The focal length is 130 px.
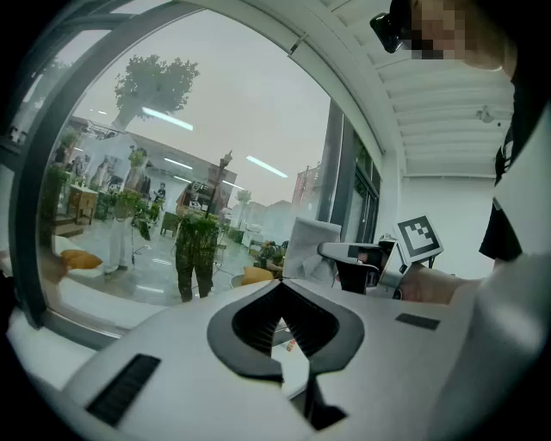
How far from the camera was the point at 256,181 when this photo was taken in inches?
32.38

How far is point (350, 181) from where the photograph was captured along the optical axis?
87.5 centimetres

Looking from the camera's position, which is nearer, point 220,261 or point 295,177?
point 220,261

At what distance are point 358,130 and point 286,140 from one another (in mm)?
659

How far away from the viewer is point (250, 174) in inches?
31.68

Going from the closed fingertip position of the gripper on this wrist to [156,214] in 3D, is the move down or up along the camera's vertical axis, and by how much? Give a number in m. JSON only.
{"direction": "up", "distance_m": 0.069}

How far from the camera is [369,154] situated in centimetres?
107.3

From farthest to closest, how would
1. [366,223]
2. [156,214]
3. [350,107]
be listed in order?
1. [366,223]
2. [350,107]
3. [156,214]

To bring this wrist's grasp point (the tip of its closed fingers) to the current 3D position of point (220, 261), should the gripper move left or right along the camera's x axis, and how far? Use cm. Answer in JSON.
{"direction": "left", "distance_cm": 32.1}

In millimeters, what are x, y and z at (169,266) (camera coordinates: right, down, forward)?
(-540, 243, 517)

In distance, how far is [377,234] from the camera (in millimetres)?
1364

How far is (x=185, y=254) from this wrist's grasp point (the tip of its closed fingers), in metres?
0.645

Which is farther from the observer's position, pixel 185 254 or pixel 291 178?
pixel 291 178

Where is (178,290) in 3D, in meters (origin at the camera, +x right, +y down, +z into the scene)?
(-0.524, 0.387, 0.539)

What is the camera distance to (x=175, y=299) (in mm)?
528

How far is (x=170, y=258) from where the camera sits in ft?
1.708

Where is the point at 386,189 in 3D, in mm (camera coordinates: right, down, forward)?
(1406, -364, 1371)

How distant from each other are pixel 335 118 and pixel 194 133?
131.7cm

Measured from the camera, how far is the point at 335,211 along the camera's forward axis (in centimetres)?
90.0

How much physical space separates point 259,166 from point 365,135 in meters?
1.108

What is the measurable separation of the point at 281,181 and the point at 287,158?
19.6cm

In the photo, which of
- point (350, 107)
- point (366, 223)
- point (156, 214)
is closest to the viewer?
point (156, 214)

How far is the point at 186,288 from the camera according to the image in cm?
55.4

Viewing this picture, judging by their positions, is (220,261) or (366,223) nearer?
(220,261)

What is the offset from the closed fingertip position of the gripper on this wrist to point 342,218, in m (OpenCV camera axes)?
(0.443, -0.051, 0.738)

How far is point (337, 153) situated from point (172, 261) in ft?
4.538

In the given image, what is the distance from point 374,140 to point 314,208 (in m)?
1.258
